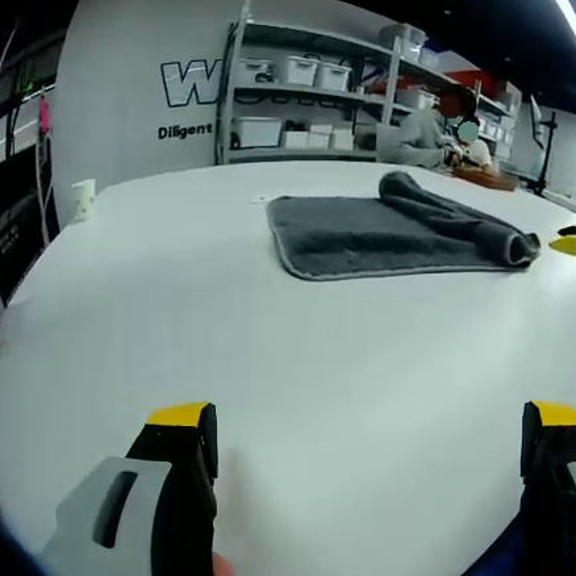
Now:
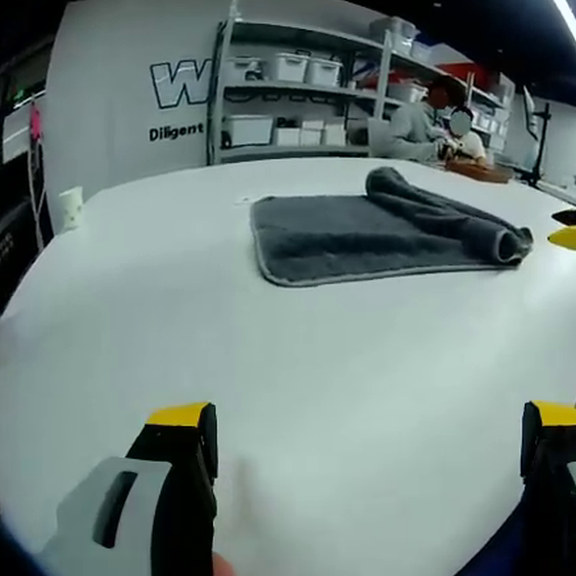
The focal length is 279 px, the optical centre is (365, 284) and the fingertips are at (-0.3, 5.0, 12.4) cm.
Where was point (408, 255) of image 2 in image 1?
[425, 255]
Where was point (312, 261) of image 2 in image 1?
[333, 257]
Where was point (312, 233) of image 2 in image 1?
[333, 231]
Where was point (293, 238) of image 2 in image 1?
[315, 235]
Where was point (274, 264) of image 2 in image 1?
[296, 260]
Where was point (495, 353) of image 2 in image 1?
[506, 350]
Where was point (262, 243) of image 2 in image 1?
[283, 240]
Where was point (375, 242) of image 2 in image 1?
[393, 242]
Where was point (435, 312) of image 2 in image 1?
[451, 309]
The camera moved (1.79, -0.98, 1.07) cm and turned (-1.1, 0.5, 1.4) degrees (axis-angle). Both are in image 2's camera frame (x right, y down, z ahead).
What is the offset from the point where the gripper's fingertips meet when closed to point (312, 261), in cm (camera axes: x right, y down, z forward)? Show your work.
Match in image 1: (333, 257)
Lens distortion: small
Corrected for the turn = (333, 257) rotated by (1.1, -0.5, -1.4) degrees = (330, 252)
Shift in x = 330 - 312 = 18 px
Pixels from centre = 330 - 365 = -35 px
Depth = (focal length * move right - pixels from centre * move ahead) / shift = (279 * 1.79 - (-35) * 1.07) / 18 = (499.41 - (-37.45)) / 18 = 536.86 / 18 = 29.8 cm
Right of the camera = (x - centre x) * depth / focal length = (312 - 365) * 29.8 / 279 = -5.7 cm
Down from the camera = (y - centre y) * depth / focal length = (261 - 284) * 29.8 / 279 = -2.5 cm
From the fingertips = (right, down, depth) - fingertips = (-5.7, -2.5, 29.8) - (-0.3, 5.0, 12.4) = (-5.4, -7.5, 17.4) cm
Between the fingers? no
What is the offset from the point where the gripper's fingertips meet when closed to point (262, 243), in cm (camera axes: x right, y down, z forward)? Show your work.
Match in image 1: (283, 240)
Lens distortion: too large to triangulate
Depth by eye: about 31.1 cm
Right of the camera: about -12.1 cm
Down from the camera: about -4.8 cm
From the fingertips = (right, down, depth) - fingertips = (-12.1, -4.8, 31.1) - (-0.3, 5.0, 12.4) = (-11.8, -9.8, 18.7) cm
Between the fingers? no
